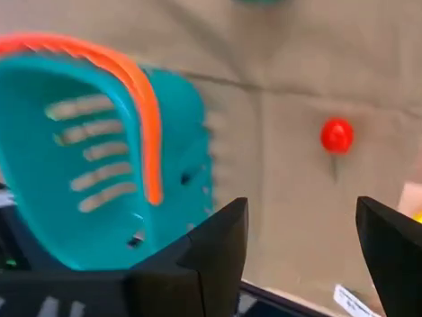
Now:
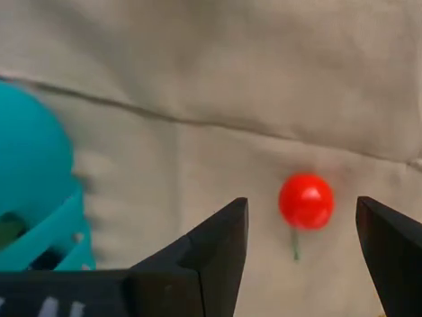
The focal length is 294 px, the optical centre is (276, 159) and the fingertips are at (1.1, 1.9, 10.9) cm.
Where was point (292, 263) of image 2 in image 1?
[333, 183]
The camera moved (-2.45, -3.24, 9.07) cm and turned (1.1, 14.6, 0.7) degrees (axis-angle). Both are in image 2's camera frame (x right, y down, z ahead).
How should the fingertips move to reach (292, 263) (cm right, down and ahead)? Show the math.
In image 1: (333, 183)
Lens distortion: small
Corrected for the turn = (333, 183) rotated by (-1.1, -14.6, -0.7) degrees = (258, 188)
Shift in y = 188 - 263 = -75 px
Pixels from centre = 188 - 159 = 29 px
Depth = (focal length * move down - pixels from centre * move ahead) / shift = (294 * (-3.24) - 29 * 9.07) / (-75) = (-952.56 - 263.03) / (-75) = -1215.59 / (-75) = 16.2 cm
Right of the camera = (x - centre x) * depth / focal length = (292 - 276) * 16.2 / 294 = 0.9 cm
Down from the camera = (y - centre y) * depth / focal length = (263 - 159) * 16.2 / 294 = 5.7 cm
Offset = (right, down, depth) - fingertips = (0.9, 5.7, 16.2) - (1.1, 1.9, 10.9) = (-0.2, 3.8, 5.3) cm
Between the fingers? no
